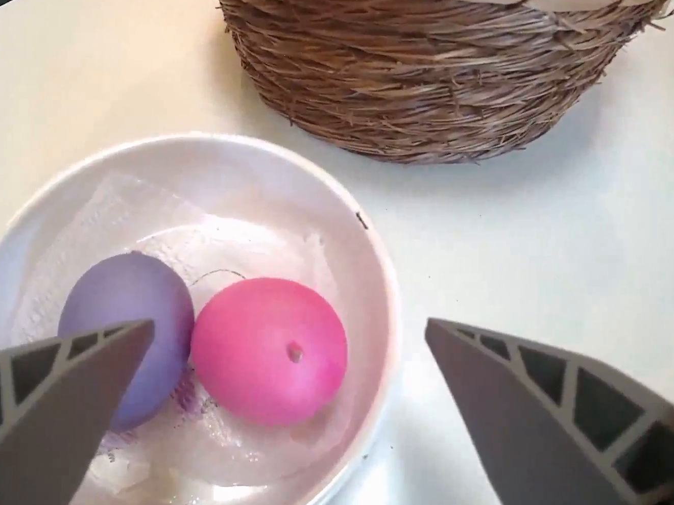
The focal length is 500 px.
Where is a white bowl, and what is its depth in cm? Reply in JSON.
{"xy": [200, 486], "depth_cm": 15.1}
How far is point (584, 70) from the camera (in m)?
0.194
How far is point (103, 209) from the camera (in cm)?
18.4
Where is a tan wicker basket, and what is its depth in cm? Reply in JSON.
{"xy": [405, 26], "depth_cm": 16.9}
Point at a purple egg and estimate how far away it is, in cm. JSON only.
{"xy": [133, 286], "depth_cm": 14.4}
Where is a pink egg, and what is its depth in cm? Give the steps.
Pixel: (269, 346)
Endpoints: (192, 335), (346, 366)
Span in the image = sqrt((346 - 192)**2 + (366 - 335)**2) = 157 px
Actual span ~ 4.3 cm
Distance from the camera = focal length * actual span / span in the image = 500 * 4.3 / 157 = 13.7 cm
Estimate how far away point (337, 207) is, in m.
0.171
